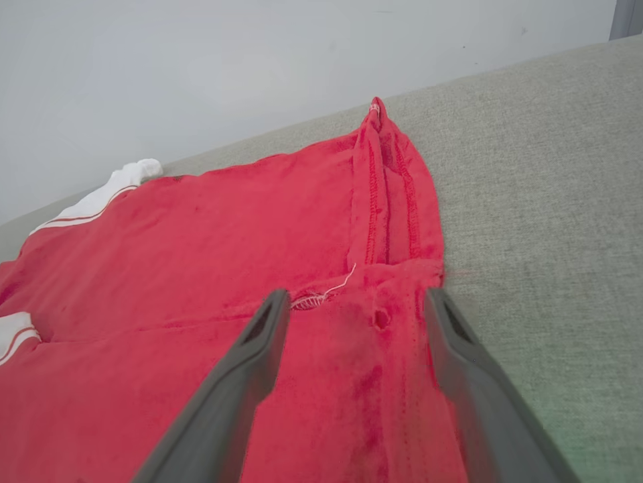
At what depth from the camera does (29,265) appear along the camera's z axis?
337 mm

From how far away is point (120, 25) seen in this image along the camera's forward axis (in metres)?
0.430

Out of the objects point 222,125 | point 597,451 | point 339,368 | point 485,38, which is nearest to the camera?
point 597,451

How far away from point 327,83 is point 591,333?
43.7 centimetres

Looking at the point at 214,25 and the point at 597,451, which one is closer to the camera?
the point at 597,451

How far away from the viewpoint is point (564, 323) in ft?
0.427

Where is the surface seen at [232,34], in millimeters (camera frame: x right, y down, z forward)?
(-113, -264, 427)

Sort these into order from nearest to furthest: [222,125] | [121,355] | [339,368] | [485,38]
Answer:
[339,368] < [121,355] < [485,38] < [222,125]

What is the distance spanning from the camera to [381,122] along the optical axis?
23.8 centimetres

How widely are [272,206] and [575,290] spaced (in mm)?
186

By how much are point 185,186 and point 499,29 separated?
40.4 centimetres

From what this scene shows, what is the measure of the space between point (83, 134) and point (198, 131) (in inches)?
8.09

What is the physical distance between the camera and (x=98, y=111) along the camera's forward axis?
54.4 centimetres

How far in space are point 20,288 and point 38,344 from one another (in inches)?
4.10

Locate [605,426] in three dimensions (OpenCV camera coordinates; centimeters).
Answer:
(10.2, 6.6, 10.7)

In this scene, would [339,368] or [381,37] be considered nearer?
[339,368]

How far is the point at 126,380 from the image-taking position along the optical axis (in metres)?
0.207

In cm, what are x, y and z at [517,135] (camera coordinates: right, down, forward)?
(12.8, -7.0, 20.5)

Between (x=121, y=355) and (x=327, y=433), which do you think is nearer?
(x=327, y=433)

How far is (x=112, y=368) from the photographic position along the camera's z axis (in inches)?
8.58

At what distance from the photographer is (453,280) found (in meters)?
0.161

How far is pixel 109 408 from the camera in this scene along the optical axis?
20.2cm

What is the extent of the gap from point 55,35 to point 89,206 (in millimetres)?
268
